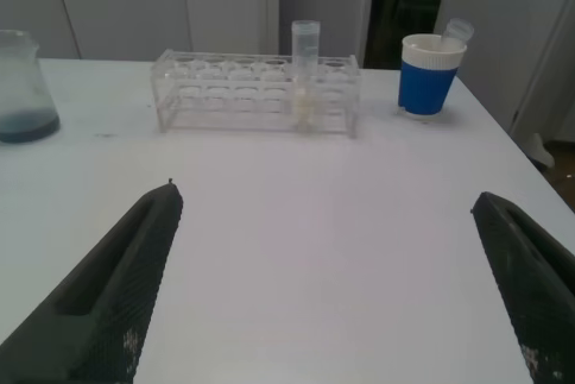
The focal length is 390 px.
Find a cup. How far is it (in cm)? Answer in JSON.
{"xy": [431, 58], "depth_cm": 45.4}
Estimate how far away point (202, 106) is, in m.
0.471
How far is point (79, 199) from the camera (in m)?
0.361
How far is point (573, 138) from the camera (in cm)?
180.6
